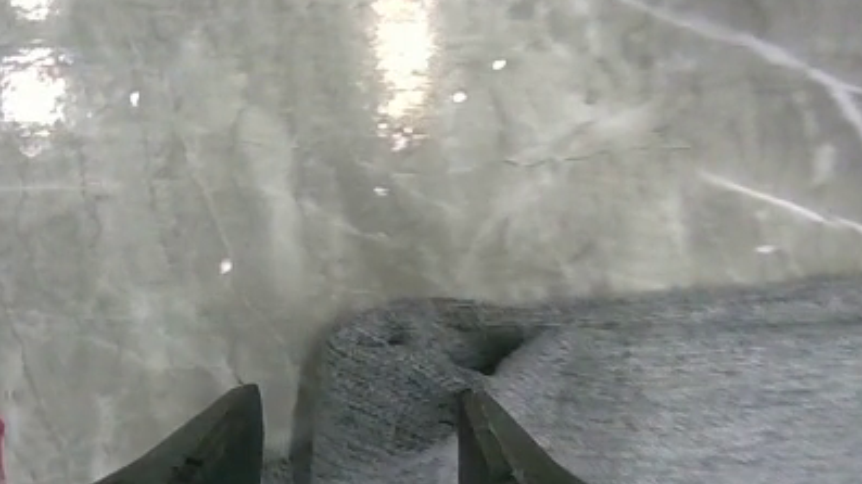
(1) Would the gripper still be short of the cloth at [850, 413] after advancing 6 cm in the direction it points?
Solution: no
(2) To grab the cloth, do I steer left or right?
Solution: Right, no doubt.
